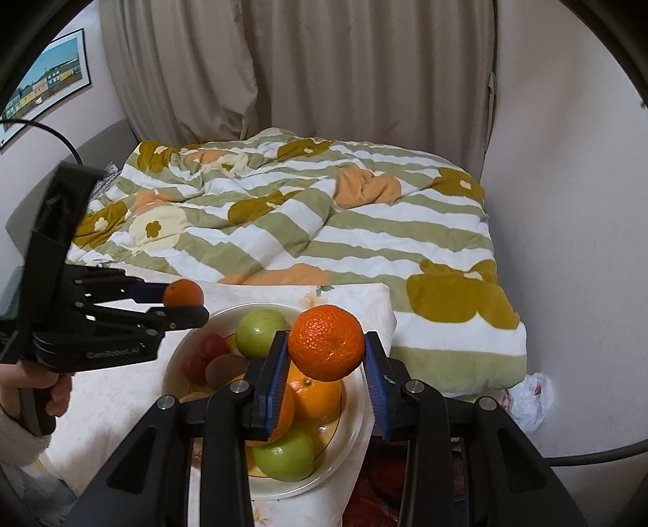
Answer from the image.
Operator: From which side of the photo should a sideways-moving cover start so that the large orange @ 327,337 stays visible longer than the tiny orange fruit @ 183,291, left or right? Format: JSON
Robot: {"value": "left"}
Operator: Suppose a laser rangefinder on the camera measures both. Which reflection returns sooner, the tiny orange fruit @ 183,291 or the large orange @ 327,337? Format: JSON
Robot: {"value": "the large orange"}
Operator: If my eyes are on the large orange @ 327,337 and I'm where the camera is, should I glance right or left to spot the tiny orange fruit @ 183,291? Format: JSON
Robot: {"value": "left"}
